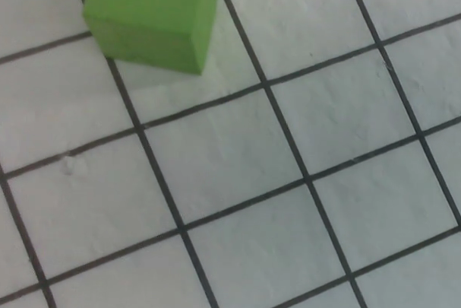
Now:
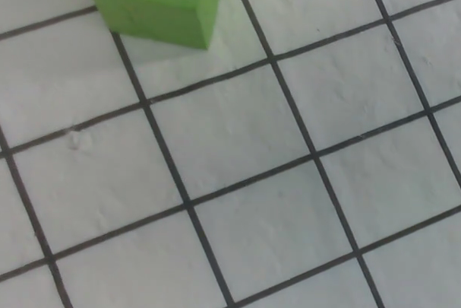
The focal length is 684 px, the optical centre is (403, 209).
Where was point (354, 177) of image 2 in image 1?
[347, 201]
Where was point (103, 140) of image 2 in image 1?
[98, 165]
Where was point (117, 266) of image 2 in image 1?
[110, 291]
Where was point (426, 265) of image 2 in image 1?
[419, 287]
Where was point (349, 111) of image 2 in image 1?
[342, 135]
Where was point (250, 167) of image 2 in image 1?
[243, 191]
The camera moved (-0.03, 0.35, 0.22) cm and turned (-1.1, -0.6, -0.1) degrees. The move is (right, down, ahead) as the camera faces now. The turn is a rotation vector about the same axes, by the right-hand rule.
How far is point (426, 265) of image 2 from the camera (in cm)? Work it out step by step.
Same point in image 1: (419, 287)
Lens distortion: small
Without the rotation = (419, 287) rotated by (1.1, 0.6, 0.1) degrees = (426, 274)
Shift in y = 274 - 265 = 9 px, too small to triangulate
Estimated depth: about 24.9 cm
